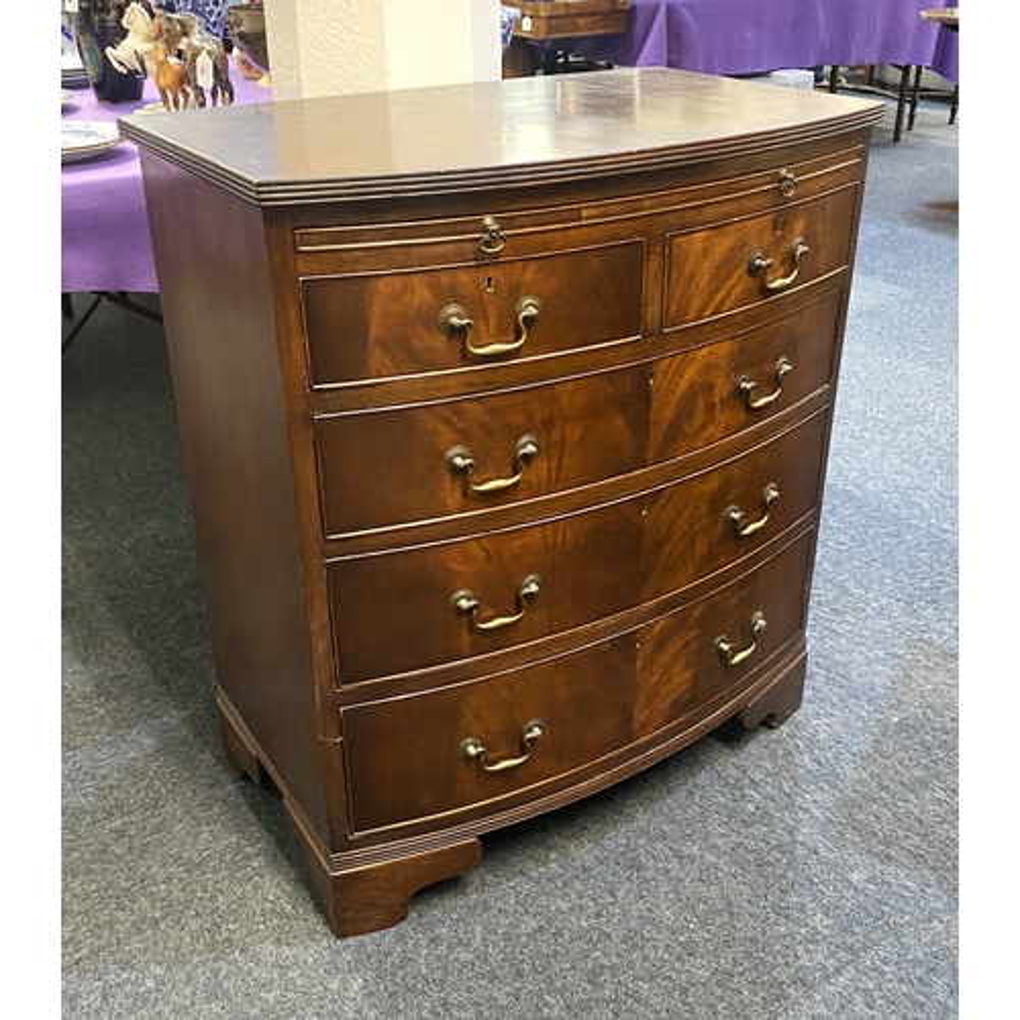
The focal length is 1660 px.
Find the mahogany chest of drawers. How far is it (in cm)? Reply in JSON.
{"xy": [500, 437], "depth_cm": 176.8}
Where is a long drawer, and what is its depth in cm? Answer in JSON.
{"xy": [564, 427], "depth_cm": 180.1}
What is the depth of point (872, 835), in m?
2.107
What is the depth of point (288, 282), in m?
1.622
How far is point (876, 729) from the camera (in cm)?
229.9
